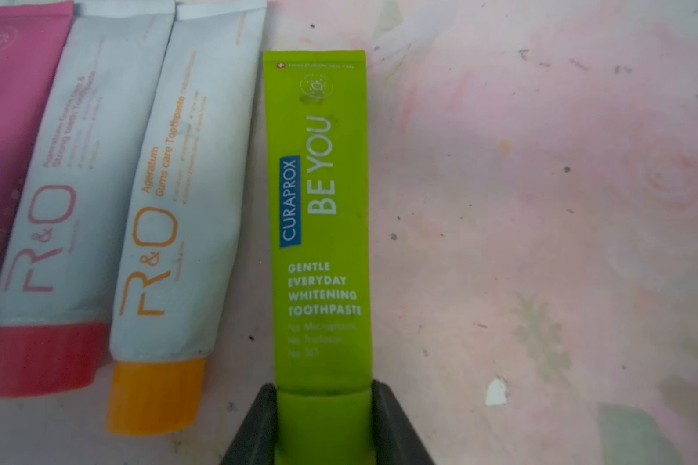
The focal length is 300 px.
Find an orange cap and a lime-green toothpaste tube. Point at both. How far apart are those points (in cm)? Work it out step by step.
Orange cap: at (156, 391), depth ≈ 9.4 cm
Lime-green toothpaste tube: at (314, 81), depth ≈ 10.5 cm
Gap across the image ≈ 10.9 cm
Depth gap = 10.5 - 9.4 = 1.1 cm
Total distance = √(gap across the image² + depth gap²) = √(10.9² + 1.1²) = 11.0 cm
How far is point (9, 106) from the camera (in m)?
0.120
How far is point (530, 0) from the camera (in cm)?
16.8
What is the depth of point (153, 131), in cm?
11.9
